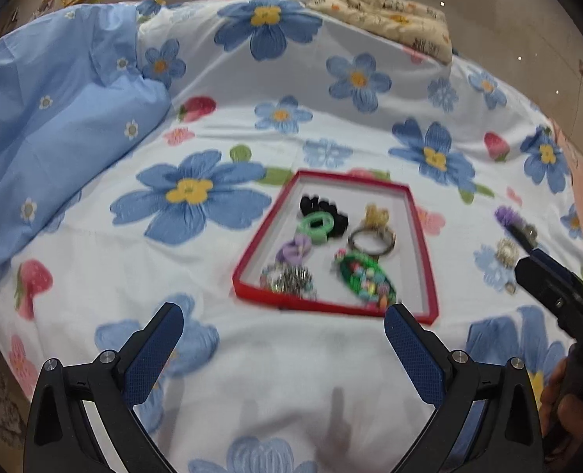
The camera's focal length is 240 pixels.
Q: Tell me the distance from the viewpoint to the surface at [123, 59].
A: 18.0 inches.
Q: Tell me the distance from the viewpoint to the surface at [443, 215].
A: 15.1 inches.
Q: Tell me the distance from the viewpoint to the surface at [274, 239].
A: 12.7 inches.
